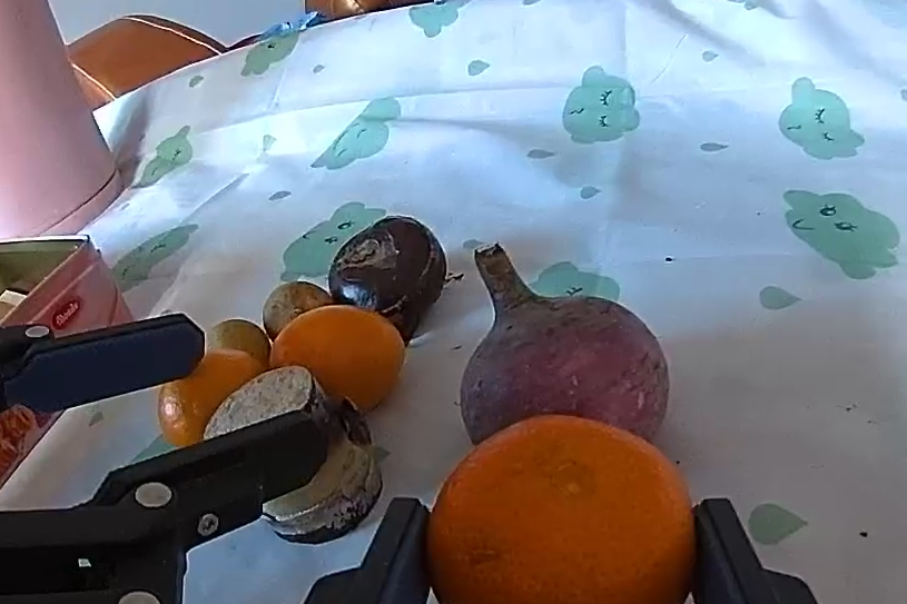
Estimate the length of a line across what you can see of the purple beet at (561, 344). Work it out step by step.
Actual size ≈ 4.1 cm
Edges: (480, 344), (658, 344)
Size in pixels = 658 - 480 = 178 px
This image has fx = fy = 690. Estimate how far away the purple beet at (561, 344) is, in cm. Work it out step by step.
Depth = focal length × actual size / size in pixels = 690 × 4.1 / 178 = 15.9 cm
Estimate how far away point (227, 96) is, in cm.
43.0
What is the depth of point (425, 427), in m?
0.20
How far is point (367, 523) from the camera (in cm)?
17.1
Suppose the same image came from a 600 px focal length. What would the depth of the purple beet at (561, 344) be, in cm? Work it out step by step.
Depth = focal length × actual size / size in pixels = 600 × 4.1 / 178 = 13.8 cm
